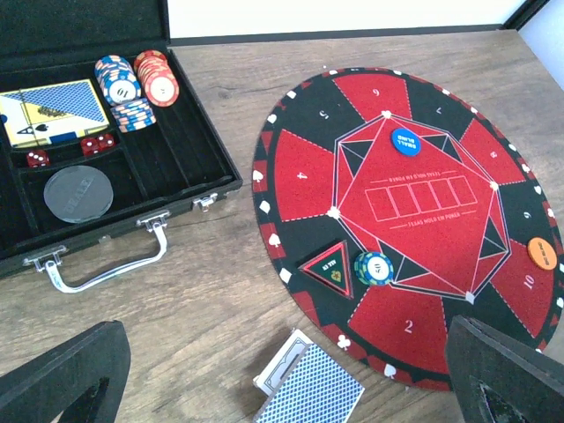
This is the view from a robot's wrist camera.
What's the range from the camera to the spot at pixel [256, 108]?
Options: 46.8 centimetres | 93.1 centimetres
46.8 centimetres
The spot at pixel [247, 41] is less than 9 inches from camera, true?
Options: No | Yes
No
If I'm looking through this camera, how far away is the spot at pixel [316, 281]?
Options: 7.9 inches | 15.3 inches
15.3 inches
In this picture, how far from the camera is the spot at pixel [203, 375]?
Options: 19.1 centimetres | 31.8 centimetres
31.8 centimetres
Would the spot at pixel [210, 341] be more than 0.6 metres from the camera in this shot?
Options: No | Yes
No
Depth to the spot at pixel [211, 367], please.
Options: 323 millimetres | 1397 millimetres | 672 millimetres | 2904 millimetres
323 millimetres
